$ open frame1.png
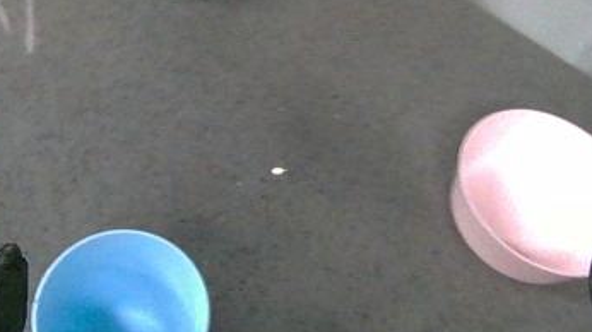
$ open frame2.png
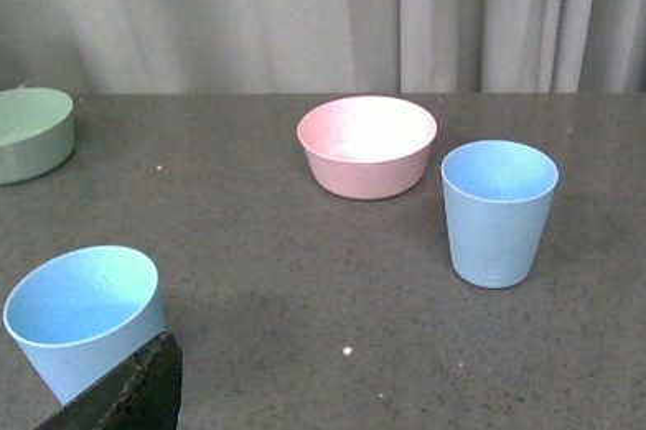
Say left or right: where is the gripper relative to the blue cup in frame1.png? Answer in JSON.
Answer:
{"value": "right"}
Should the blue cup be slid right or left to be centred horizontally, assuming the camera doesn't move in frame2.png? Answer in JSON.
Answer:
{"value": "left"}
